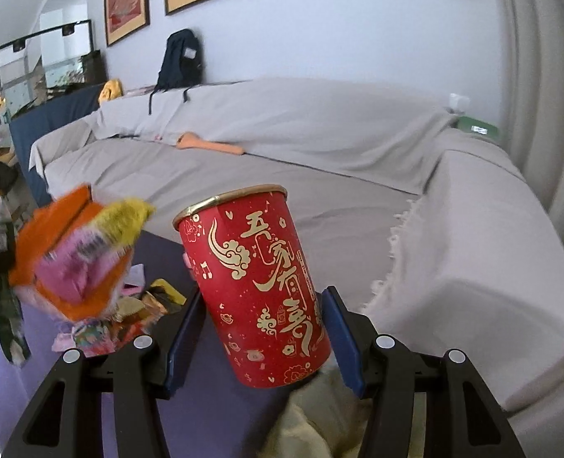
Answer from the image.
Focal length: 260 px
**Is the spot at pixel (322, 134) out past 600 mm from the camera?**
Yes.

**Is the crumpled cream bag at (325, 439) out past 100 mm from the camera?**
Yes.

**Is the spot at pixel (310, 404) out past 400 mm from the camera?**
No.

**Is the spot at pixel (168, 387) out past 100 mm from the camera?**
No.

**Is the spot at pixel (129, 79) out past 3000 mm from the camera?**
No.

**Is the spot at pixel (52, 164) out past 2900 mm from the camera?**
No.

